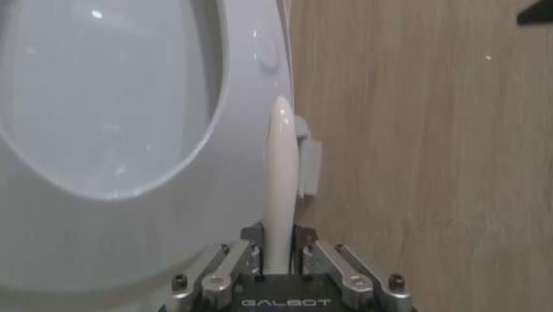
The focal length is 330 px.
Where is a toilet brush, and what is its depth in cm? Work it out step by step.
Pixel: (278, 182)
Opposite edges: (265, 184), (297, 186)
Size in pixels = √((297 − 265)² + (186 − 184)²) = 32 px
Actual size ≈ 1.7 cm
Depth = focal length × actual size / size in pixels = 330 × 1.7 / 32 = 17.5 cm
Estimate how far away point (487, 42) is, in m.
0.53
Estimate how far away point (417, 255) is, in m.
0.58
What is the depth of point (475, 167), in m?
0.52
